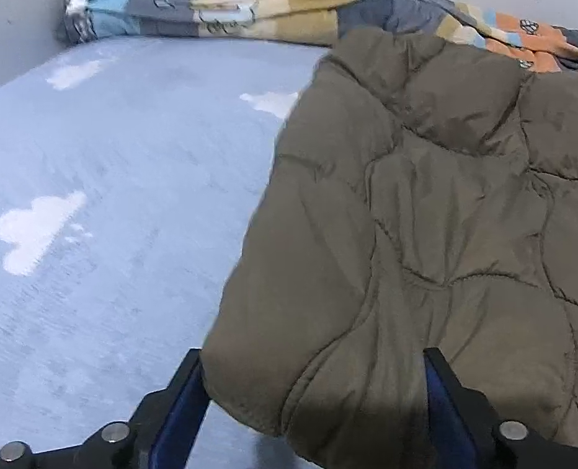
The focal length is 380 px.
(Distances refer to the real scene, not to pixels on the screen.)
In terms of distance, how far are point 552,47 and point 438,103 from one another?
2.143 feet

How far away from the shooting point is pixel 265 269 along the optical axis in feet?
0.386

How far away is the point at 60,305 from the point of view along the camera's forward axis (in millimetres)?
218

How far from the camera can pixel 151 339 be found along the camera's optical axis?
206 mm

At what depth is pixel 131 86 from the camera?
483 millimetres

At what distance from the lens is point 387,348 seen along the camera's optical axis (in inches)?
4.21

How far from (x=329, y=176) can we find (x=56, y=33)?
860 mm

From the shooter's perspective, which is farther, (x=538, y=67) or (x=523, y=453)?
(x=538, y=67)

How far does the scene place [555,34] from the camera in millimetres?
591

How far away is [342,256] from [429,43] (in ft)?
0.538

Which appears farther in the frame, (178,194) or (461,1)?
(461,1)

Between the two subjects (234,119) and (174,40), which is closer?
(234,119)

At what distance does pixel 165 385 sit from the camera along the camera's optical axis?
0.185 m

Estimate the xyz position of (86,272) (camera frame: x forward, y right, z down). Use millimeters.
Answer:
(239, -141, 25)

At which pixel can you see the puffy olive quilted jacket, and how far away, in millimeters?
(504, 238), 148 millimeters

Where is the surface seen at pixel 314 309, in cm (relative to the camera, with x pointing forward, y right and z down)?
(11.1, 0.7, 2.2)

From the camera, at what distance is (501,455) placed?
0.059m

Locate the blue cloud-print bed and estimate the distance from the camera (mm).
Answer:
(39,225), 271 mm

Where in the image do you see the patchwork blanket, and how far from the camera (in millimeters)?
(256,2), 619 millimeters

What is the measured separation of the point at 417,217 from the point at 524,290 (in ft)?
0.182
